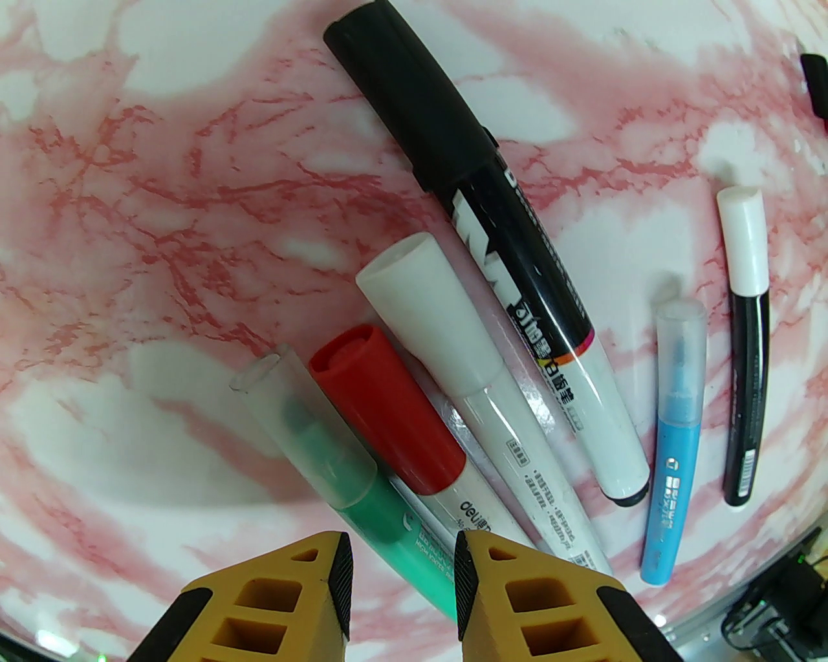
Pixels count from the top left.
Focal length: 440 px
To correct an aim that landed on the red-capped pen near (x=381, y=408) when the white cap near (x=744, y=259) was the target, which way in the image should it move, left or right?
Right.
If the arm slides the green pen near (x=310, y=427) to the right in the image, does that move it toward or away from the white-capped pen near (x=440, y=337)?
Toward.
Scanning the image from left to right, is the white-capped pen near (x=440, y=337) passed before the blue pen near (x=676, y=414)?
Yes.
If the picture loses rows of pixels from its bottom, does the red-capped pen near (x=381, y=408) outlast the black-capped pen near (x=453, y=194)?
No.
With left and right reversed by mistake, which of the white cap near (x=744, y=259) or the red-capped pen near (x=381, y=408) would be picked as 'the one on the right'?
The red-capped pen.
